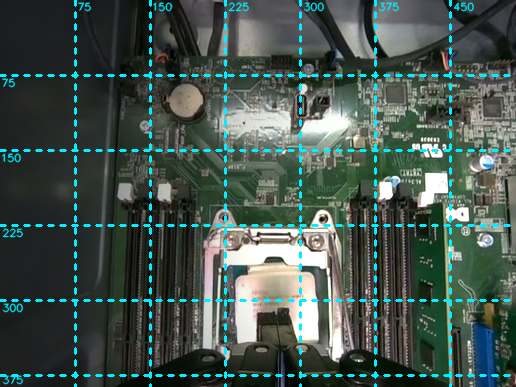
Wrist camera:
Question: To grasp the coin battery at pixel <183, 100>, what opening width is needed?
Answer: Roughly 2.2 cm.

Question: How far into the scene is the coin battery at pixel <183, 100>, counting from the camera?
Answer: It's 18.1 cm away.

